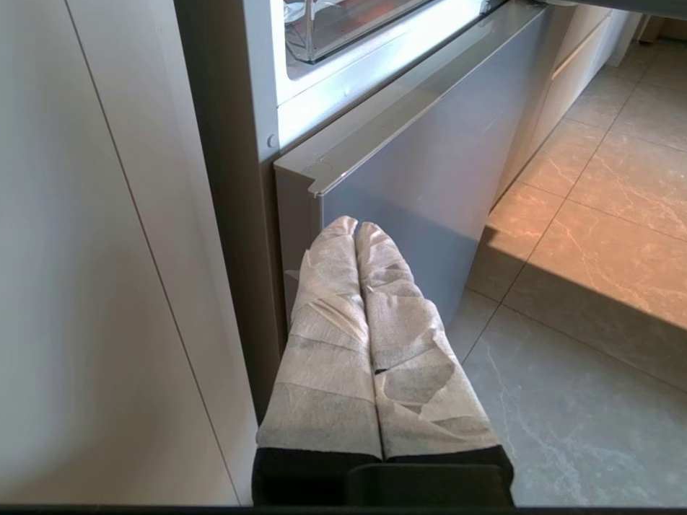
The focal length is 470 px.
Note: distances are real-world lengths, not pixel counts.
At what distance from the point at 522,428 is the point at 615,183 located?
106.7 cm

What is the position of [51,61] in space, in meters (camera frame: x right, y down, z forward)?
(-0.147, -0.098, 0.228)

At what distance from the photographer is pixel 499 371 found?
46.31 inches

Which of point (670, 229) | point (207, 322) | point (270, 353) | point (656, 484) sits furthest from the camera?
point (670, 229)

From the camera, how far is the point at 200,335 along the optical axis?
17.64 inches

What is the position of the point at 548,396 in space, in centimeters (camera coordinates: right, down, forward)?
(47.2, 32.3, 113.6)

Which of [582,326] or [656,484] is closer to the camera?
[656,484]

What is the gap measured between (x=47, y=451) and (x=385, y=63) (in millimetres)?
472

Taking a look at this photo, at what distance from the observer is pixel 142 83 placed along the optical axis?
0.908 feet

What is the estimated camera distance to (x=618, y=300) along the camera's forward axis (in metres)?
1.35

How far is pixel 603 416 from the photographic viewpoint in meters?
1.11

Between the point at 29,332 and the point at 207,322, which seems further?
the point at 207,322

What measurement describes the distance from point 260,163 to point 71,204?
150 mm

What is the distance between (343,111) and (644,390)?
108.7 centimetres

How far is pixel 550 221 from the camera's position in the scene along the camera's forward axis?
158.1cm

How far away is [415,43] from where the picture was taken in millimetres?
545

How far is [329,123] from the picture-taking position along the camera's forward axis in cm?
44.6

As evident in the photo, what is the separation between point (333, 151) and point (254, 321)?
0.23 m

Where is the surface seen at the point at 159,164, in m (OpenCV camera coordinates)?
(-0.127, -0.063, 0.315)

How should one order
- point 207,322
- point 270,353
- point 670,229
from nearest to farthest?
point 207,322, point 270,353, point 670,229

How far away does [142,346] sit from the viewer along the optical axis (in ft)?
1.26

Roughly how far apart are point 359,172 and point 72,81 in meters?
0.22

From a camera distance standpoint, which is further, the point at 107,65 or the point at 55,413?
the point at 55,413
